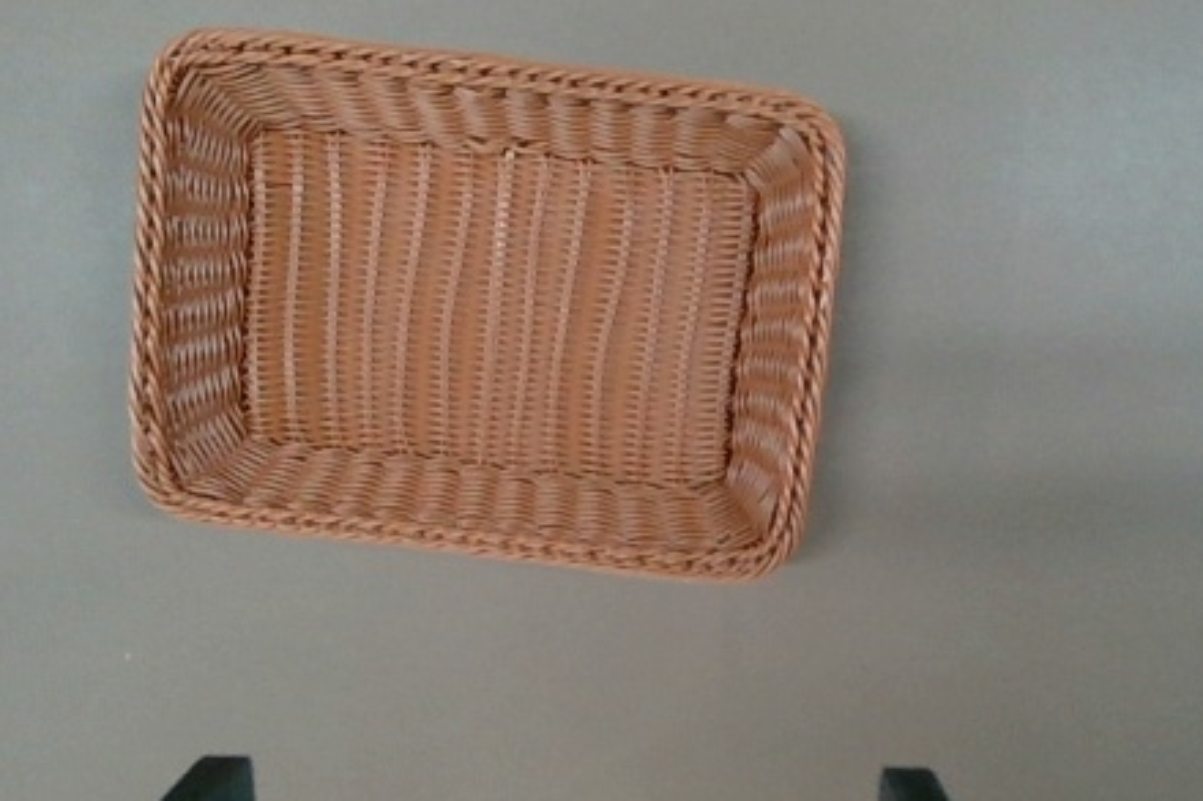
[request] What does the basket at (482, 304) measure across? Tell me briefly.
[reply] Close to 0.243 meters.
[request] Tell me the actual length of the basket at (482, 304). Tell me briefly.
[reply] Around 0.345 meters long.
